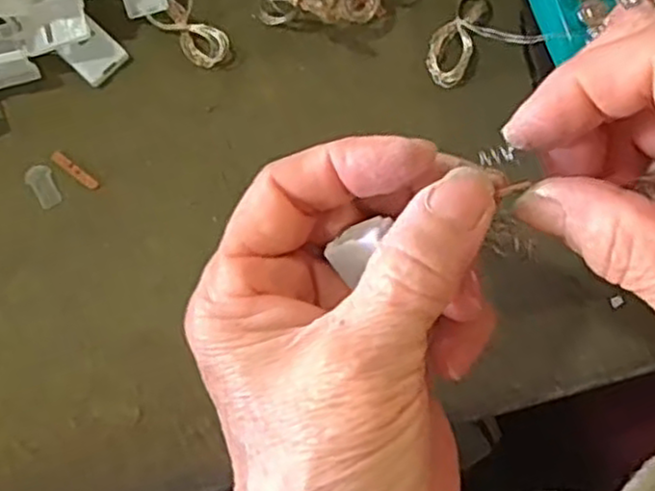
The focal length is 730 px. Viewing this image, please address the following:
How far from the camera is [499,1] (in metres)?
0.294

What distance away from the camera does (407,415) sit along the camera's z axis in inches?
6.92

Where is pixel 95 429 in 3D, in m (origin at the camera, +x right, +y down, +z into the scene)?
(-0.083, 0.066, 0.268)

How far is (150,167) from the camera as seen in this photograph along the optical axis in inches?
11.06

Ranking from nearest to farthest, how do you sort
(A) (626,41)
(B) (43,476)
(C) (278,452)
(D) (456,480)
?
(A) (626,41), (C) (278,452), (D) (456,480), (B) (43,476)

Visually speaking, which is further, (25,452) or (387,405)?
(25,452)

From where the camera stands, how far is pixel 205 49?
0.287m

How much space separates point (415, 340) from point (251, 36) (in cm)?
16.7

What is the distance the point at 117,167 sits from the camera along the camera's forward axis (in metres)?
0.282

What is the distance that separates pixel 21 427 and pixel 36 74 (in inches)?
5.31

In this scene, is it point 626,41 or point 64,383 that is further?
point 64,383

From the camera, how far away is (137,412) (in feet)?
0.883

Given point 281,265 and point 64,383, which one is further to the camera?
point 64,383

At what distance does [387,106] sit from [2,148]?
15.3cm

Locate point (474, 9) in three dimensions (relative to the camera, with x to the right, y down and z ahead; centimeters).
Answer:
(6.0, -9.6, 29.0)

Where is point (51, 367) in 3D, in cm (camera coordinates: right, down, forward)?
(-10.1, 4.4, 27.1)

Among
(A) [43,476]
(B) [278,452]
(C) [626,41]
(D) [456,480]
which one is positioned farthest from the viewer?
(A) [43,476]

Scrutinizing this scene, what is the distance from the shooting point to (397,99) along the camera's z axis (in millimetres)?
292

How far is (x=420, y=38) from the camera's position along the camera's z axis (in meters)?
0.294

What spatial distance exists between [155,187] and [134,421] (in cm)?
8.6

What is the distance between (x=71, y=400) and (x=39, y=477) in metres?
0.028

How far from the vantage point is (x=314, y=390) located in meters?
0.176

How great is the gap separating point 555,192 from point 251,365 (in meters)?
0.088
